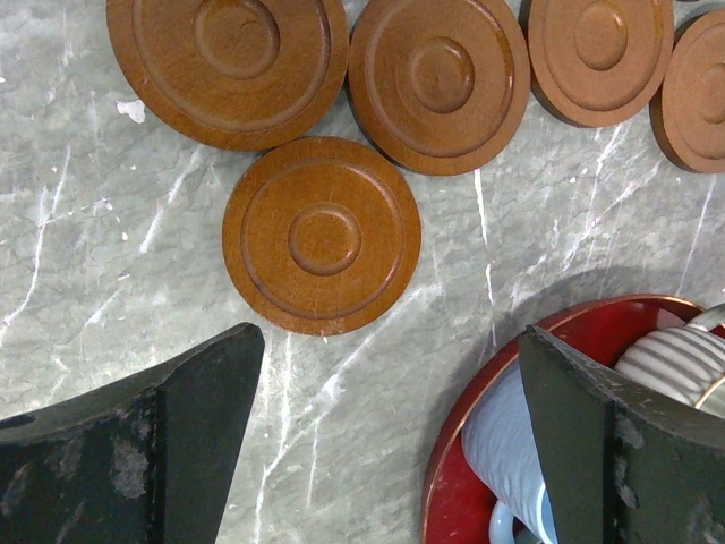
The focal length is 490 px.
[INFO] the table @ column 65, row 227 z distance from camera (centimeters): 25.0
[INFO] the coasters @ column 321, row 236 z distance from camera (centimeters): 27.4
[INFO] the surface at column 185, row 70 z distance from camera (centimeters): 24.0
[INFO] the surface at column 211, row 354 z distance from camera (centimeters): 11.6
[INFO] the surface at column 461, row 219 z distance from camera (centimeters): 30.0
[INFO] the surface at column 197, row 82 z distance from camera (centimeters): 24.3
